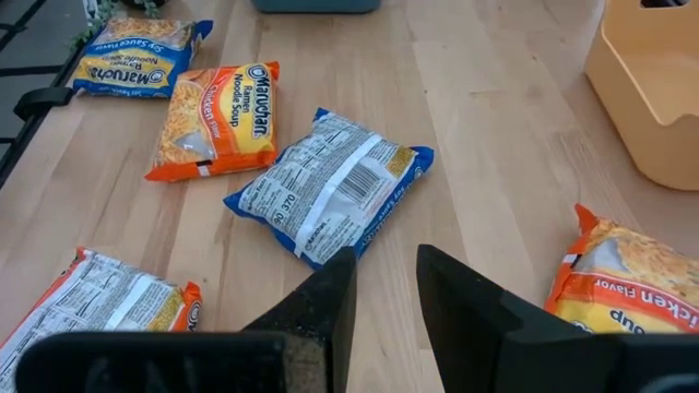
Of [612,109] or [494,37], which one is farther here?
[494,37]

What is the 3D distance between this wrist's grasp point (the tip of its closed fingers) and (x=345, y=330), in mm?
37

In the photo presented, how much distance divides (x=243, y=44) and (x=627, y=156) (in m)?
0.429

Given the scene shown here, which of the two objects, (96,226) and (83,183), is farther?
(83,183)

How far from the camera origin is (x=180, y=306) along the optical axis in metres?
0.227

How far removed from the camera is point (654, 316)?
0.675 ft

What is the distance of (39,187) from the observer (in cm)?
32.7

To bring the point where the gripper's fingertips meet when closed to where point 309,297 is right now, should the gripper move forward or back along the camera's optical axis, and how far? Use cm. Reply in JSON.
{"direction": "back", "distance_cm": 3.9}

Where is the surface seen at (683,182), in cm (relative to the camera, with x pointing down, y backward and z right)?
(-1.3, -27.6, 26.1)

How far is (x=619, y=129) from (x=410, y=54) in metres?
0.224

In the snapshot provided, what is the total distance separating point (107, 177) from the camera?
0.329 metres

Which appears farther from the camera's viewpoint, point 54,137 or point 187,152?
point 54,137

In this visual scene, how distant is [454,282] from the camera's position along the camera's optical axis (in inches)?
3.06

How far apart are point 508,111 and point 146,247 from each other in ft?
1.152

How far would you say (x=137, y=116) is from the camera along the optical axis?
375 mm

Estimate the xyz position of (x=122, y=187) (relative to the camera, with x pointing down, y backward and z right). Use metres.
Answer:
(-0.011, -0.321, -0.209)

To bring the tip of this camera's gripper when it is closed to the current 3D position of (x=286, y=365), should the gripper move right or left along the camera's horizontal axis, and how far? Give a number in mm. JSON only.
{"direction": "left", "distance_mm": 17}

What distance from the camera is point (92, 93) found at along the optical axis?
0.392 meters

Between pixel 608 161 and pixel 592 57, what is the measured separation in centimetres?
11.5

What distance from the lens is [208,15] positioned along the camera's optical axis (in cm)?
48.1

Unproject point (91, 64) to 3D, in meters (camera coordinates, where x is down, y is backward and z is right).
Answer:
(-0.148, -0.388, -0.288)

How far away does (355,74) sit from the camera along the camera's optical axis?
39.3cm

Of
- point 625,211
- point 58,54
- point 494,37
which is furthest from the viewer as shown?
point 58,54

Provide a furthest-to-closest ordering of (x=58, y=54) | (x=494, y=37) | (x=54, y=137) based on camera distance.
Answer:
(x=58, y=54)
(x=494, y=37)
(x=54, y=137)

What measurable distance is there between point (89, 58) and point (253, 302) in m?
0.350

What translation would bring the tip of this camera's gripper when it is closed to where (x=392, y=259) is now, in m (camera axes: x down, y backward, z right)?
(0.027, -0.160, 0.021)

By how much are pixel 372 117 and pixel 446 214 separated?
128 millimetres
